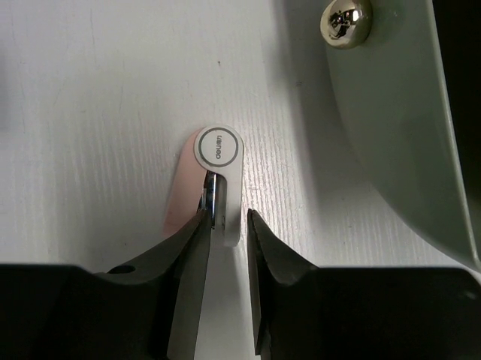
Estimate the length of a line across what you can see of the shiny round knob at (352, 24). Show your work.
True size ≈ 2.2 cm
Edges: (320, 24), (371, 24)
Size in the image = 371 − 320 = 51 px
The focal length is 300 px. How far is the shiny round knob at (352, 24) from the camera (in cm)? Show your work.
Distance = focal length × true size / size in the image = 300 × 2.2 / 51 = 12.9 cm
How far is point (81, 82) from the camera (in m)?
0.17
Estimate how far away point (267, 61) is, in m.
0.19
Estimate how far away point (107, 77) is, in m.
0.17
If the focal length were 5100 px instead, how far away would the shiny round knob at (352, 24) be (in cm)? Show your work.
Distance = focal length × true size / size in the image = 5100 × 2.2 / 51 = 220.0 cm
